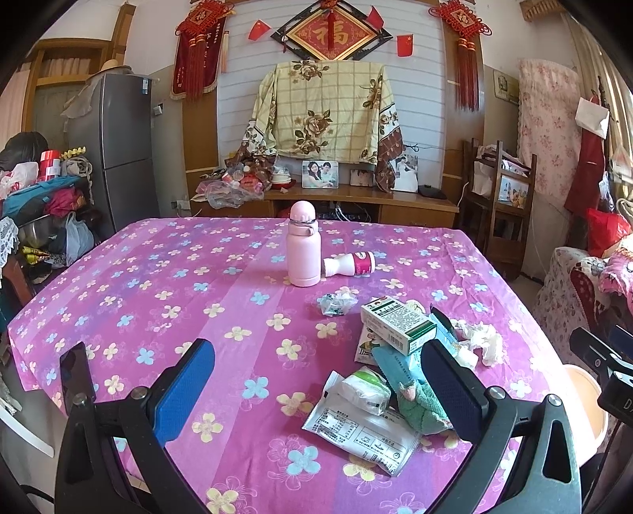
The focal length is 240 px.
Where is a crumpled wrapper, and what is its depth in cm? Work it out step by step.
Pixel: (335, 303)
Edges: (320, 310), (355, 296)
Size in pixels = √((355 − 320)² + (310 − 296)²) = 38 px
True size ≈ 6.7 cm
Depth = focal length × true size ÷ size in pixels = 240 × 6.7 ÷ 38 = 42.3 cm
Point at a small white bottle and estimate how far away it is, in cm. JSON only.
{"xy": [350, 266], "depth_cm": 51.1}
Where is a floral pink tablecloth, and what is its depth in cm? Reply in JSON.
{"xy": [178, 285], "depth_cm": 49.5}
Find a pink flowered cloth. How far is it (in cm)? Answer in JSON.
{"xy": [158, 285], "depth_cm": 49.1}
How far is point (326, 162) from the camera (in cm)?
156.7
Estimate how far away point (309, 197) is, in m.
1.489
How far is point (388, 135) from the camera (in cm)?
132.8
